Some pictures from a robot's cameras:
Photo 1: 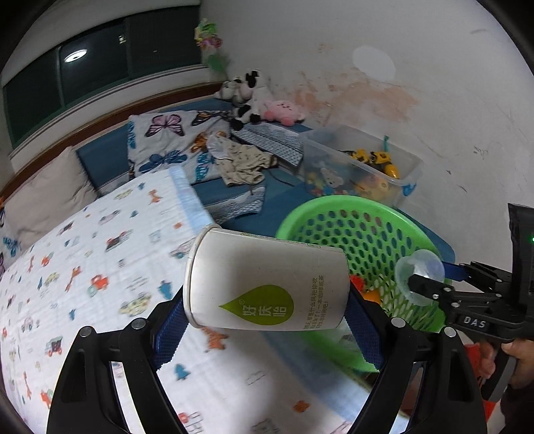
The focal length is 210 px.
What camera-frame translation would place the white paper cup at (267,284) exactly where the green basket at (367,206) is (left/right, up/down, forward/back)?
17.4 centimeters to the right, 6.2 centimeters up, 22.9 centimeters forward.
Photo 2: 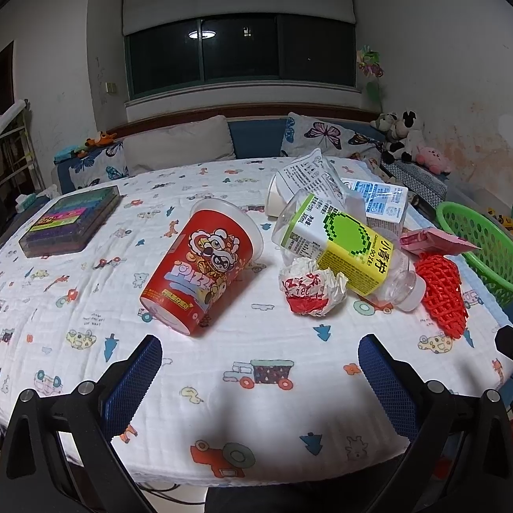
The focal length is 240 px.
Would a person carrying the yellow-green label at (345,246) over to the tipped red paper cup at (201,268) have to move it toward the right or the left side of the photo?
Left.
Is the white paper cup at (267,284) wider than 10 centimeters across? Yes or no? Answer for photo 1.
No.
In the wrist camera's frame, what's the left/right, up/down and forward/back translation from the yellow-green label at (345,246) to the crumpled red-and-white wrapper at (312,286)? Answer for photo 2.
3.1 centimeters to the left, 3.4 centimeters down, 0.1 centimeters back.
